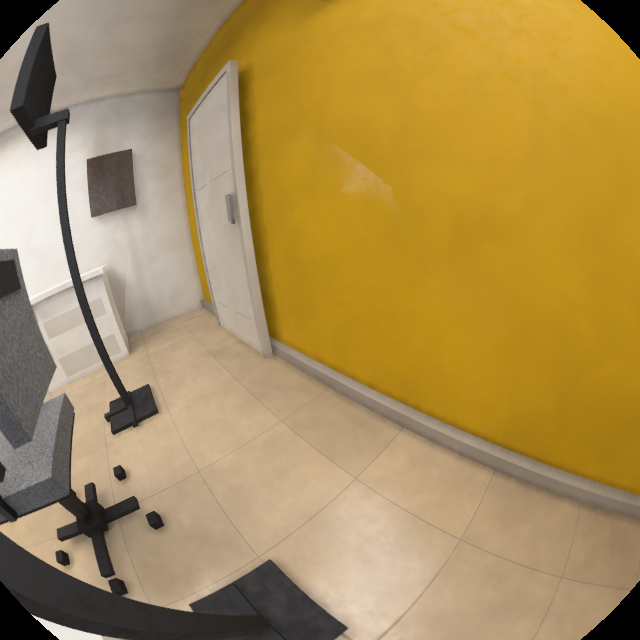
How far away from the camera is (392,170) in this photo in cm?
75.1

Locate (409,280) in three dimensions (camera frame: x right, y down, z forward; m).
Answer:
(0.334, -0.148, 0.881)

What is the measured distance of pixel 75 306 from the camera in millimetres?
1454

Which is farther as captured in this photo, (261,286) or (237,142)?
(261,286)

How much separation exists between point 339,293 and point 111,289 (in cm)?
263.2

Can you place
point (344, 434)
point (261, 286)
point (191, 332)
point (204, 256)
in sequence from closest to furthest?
point (344, 434)
point (261, 286)
point (204, 256)
point (191, 332)

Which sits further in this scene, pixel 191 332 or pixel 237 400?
pixel 191 332

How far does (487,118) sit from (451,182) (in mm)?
257

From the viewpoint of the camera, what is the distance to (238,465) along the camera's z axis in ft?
3.115

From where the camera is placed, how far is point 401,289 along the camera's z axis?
92.1cm

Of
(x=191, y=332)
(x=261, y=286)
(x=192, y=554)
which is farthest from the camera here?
(x=191, y=332)

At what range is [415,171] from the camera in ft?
2.274

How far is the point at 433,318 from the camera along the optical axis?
0.859m

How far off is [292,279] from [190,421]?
3.340 feet

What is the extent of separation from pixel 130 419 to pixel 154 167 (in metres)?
2.657

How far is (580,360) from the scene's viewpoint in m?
0.464

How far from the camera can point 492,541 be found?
0.470 metres

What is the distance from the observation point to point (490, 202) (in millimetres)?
560

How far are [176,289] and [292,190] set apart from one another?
2.265 m

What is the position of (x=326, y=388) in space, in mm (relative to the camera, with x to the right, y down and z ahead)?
(38, 401, 1420)

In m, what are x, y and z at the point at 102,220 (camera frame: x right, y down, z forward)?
(-2.376, -1.087, 1.823)

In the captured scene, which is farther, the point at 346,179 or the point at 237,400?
the point at 237,400

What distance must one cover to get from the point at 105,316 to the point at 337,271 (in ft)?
7.033
